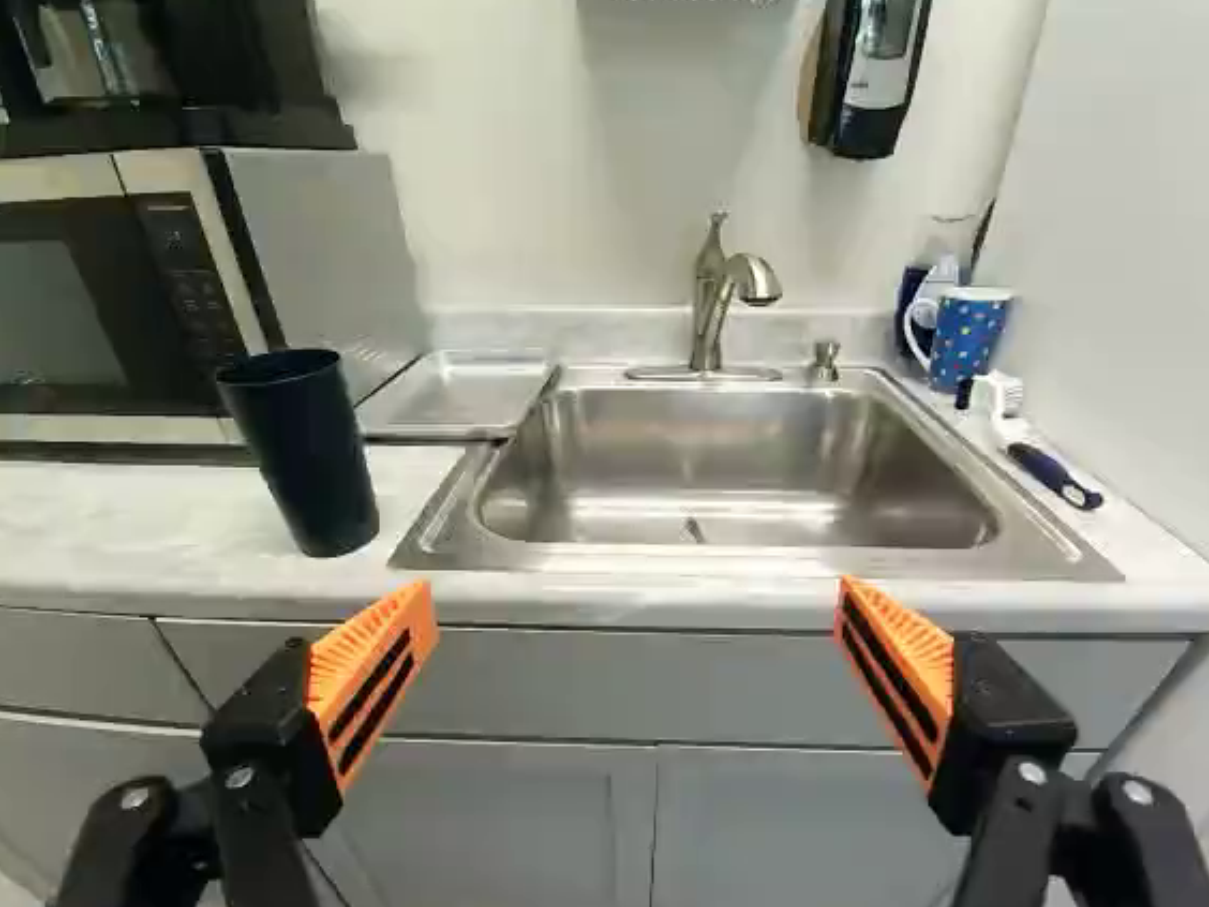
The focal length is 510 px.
If the picture were rotated 90 degrees to the left, would the black cup sit above or below the blue dotted mug? below
If someone looked at this image through the back of the sheet, on which side of the black cup would they see the blue dotted mug, right or left? left
